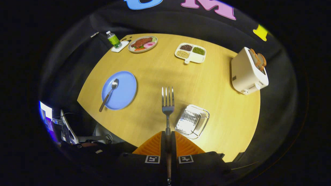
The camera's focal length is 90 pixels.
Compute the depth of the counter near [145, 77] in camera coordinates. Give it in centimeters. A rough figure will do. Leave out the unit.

40

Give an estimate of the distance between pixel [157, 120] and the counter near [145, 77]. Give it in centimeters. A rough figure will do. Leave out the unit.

22

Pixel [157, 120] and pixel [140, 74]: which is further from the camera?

pixel [140, 74]

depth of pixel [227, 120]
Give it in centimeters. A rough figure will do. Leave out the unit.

27

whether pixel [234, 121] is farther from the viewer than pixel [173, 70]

No

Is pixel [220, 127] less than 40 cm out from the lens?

Yes

